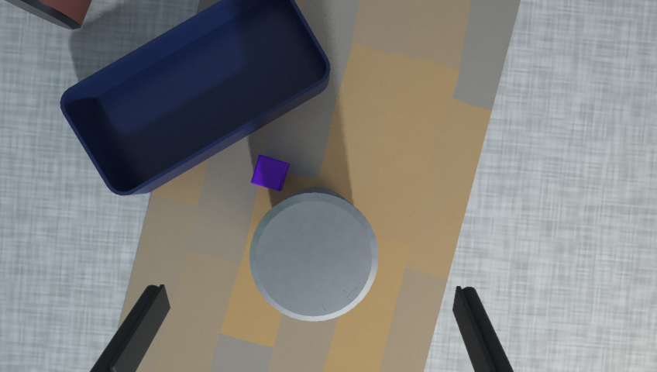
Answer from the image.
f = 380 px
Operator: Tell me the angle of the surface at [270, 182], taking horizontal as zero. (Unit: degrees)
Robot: 1°
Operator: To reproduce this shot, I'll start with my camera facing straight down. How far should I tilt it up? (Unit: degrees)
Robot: 2°
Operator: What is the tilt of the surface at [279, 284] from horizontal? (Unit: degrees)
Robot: 0°
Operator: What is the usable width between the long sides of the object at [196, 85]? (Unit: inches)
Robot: 3 in
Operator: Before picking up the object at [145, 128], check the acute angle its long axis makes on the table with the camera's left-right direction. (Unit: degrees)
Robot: 30°
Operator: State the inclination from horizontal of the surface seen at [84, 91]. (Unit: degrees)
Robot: 90°
